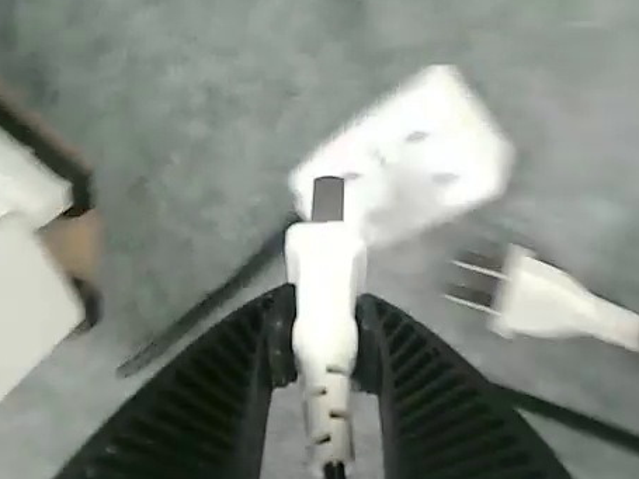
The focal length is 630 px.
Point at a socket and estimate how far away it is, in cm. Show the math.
Position in the image: (426, 156)
Endpoints: (361, 116), (437, 223)
Size in the image = sqrt((437 - 361)**2 + (223 - 116)**2) = 131 px
Real size ~ 3.5 cm
Depth = focal length * real size / size in the image = 630 * 3.5 / 131 = 16.8 cm
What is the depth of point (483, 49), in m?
0.159
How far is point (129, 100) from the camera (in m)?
0.189
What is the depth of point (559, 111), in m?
0.161
